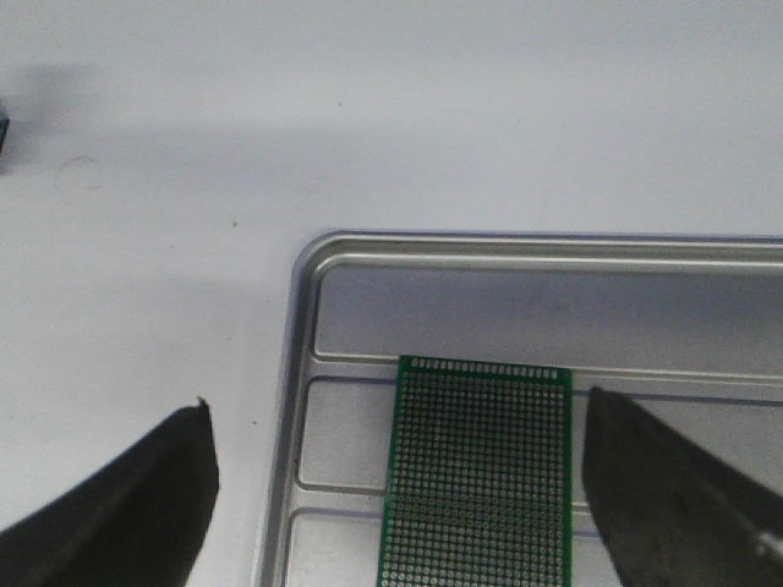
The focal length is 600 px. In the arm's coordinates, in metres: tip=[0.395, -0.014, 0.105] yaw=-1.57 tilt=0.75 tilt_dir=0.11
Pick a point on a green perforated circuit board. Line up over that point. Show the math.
Green perforated circuit board: at (477, 513)
Going straight down, the gripper lands at: (431, 479)
Gap right in the image ≈ 0.014 m
Gap up in the image ≈ -0.010 m
Image right, in the arm's axes = (cos(yaw), sin(yaw)) = (cos(-1.57), sin(-1.57)) = (0.001, -1.000)
Image up, in the arm's axes = (-sin(yaw), cos(yaw)) = (1.000, 0.001)
Move = gap right × image right + gap up × image up = 0.014 × (0.001, -1.000) + (-0.010) × (1.000, 0.001) = (-0.010, -0.014) m
Goal = tip + move = (0.395, -0.014) + (-0.010, -0.014) = (0.385, -0.028) m
Length of the move = √((-0.010)² + (-0.014)²) = 0.017 m
Lined up before moving (within 0.02 m)? 0.017 < 0.02, so yes
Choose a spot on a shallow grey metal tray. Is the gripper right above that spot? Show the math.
Shallow grey metal tray: at (669, 323)
Going straight down, the gripper lands at: (431, 479)
Gap right in the image ≈ 0.086 m
Gap up in the image ≈ 0.051 m
Image right, in the arm's axes = (cos(yaw), sin(yaw)) = (cos(-1.57), sin(-1.57)) = (0.001, -1.000)
Image up, in the arm's axes = (-sin(yaw), cos(yaw)) = (1.000, 0.001)
Move = gap right × image right + gap up × image up = 0.086 × (0.001, -1.000) + 0.051 × (1.000, 0.001) = (0.051, -0.086) m
Goal = tip + move = (0.395, -0.014) + (0.051, -0.086) = (0.446, -0.100) m
Length of the move = √(0.051² + (-0.086)²) = 0.100 m
Lined up (within 0.02 m)? 0.100 ≥ 0.02, so no
